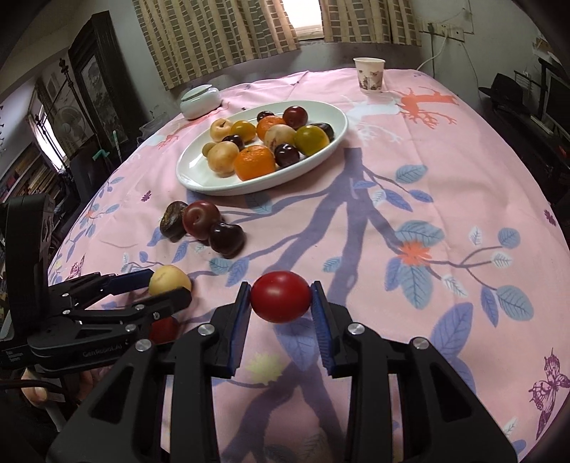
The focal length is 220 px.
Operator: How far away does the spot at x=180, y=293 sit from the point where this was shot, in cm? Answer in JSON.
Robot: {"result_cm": 15.0}
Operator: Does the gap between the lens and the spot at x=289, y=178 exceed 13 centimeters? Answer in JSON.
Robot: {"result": true}
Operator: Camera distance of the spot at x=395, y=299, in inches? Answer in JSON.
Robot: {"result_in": 5.1}
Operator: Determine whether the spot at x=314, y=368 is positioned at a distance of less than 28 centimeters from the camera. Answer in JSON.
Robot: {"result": true}
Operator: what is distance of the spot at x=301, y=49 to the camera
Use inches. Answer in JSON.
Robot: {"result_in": 34.0}
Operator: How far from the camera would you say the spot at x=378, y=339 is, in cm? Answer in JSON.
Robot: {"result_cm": 6.7}
